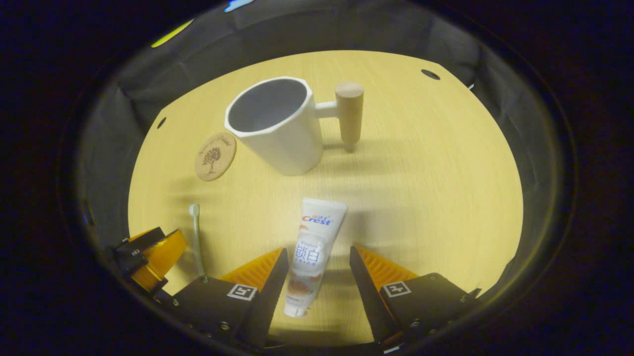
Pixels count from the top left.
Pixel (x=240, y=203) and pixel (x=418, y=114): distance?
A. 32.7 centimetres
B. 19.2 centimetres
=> A
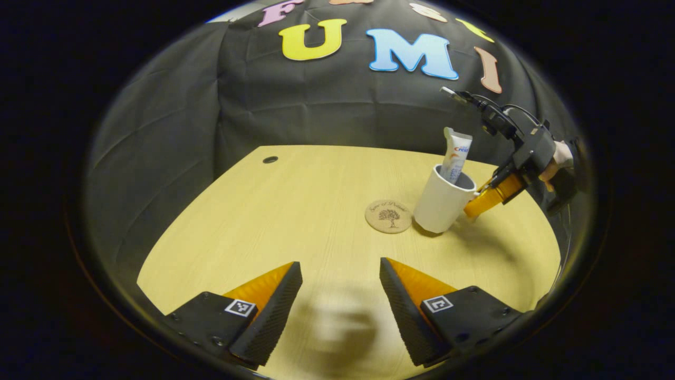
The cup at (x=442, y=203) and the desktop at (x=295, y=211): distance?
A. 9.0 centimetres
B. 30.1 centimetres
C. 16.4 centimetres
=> B
